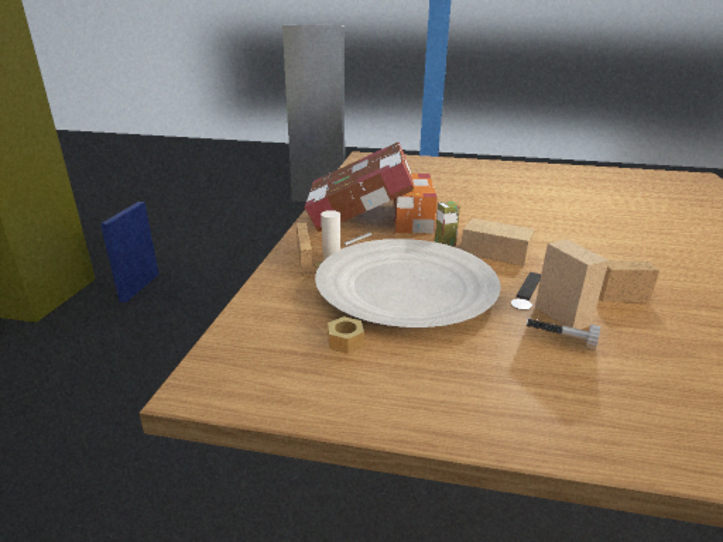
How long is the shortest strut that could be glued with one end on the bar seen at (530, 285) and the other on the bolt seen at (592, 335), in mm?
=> approximately 72 millimeters
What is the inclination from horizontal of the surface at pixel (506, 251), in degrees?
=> approximately 90 degrees
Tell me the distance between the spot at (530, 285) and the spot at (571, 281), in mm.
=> approximately 105 millimeters
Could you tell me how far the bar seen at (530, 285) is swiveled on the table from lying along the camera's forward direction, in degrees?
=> approximately 29 degrees
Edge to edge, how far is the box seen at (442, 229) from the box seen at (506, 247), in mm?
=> approximately 14 millimeters
